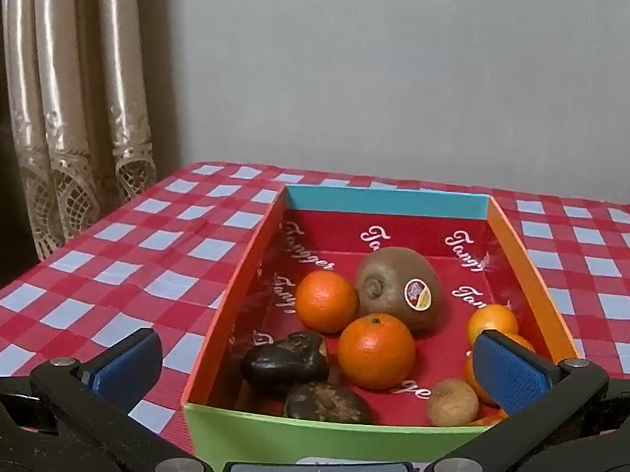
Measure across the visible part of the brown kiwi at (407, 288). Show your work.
Real size: about 5.2 cm
Edges: (357, 273), (440, 299)
Size in the image = sqrt((440 - 357)^2 + (299 - 273)^2) = 87 px
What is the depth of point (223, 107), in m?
0.633
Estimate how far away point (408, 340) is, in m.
0.236
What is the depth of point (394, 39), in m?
0.534
